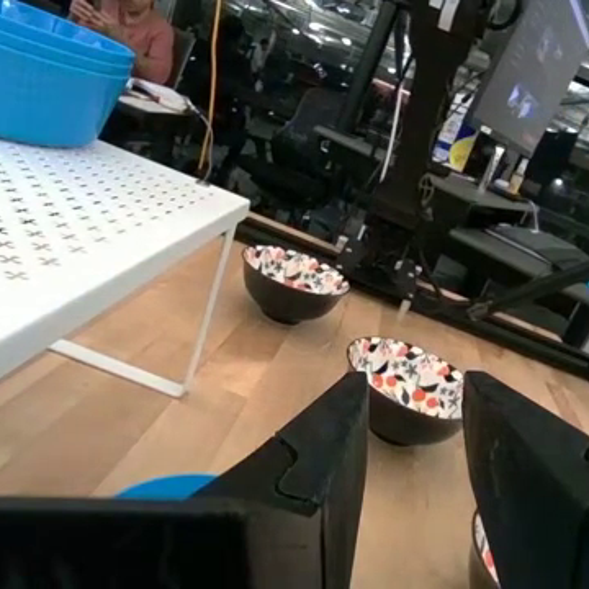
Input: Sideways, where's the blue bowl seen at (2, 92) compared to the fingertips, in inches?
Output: left: 6.8
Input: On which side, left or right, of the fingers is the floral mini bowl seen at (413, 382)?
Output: right
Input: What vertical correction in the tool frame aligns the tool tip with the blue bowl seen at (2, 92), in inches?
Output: up: 2.5
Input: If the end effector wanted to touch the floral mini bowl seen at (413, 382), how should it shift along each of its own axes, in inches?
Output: right: 1.7; down: 7.3; forward: 13.6
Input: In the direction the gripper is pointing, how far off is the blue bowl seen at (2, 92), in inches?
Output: 6.4
